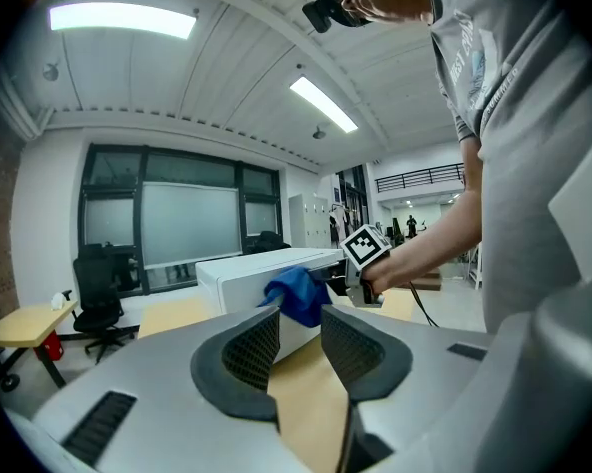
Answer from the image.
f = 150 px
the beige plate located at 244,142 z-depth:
Not in frame
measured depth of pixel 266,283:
0.32 meters
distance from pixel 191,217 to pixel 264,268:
2.56 meters
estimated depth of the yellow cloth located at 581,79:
Not in view
